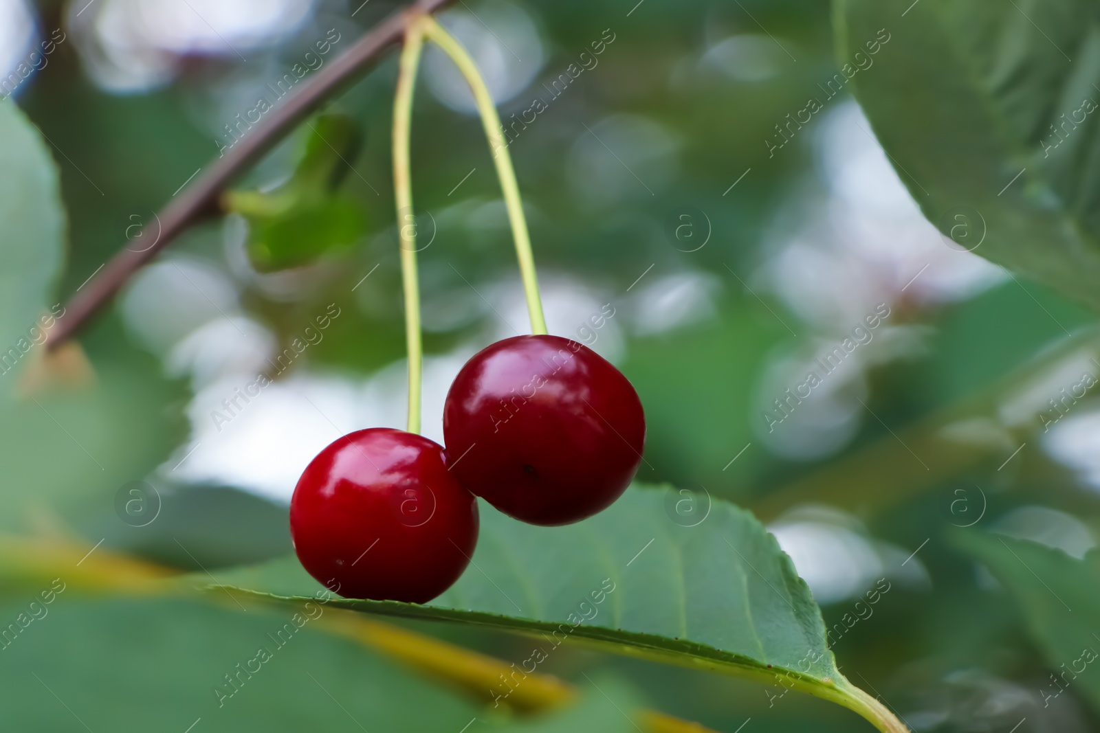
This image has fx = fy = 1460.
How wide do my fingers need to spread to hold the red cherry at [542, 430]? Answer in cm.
About 2.0 centimetres
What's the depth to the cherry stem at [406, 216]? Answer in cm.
About 16.0 centimetres
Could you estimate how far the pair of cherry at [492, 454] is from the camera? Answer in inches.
About 5.7 inches
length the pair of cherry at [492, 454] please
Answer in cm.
About 3.7 centimetres
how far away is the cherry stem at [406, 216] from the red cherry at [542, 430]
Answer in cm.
About 3.2 centimetres
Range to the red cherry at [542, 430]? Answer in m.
About 0.143 metres
